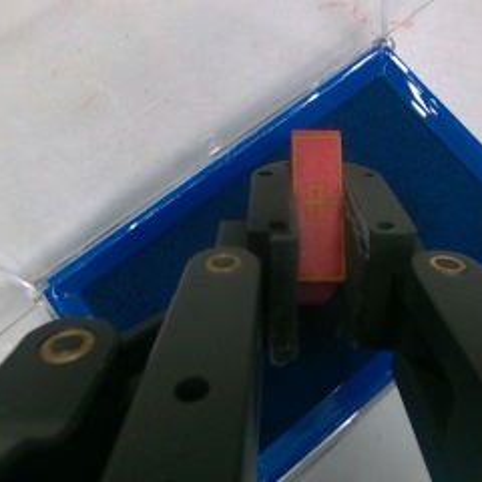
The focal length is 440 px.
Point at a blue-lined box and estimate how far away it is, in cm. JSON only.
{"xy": [460, 201], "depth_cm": 13.3}
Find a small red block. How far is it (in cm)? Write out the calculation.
Pixel: (318, 213)
Edges: (314, 132), (324, 300)
Size in the image = √((324 − 314)² + (300 − 132)²) = 168 px
True size ≈ 4.2 cm
Distance from the camera = focal length × true size ÷ size in the image = 440 × 4.2 ÷ 168 = 11.0 cm
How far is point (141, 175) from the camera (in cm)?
14.9
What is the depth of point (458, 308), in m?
0.069
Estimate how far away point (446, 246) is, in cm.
13.0
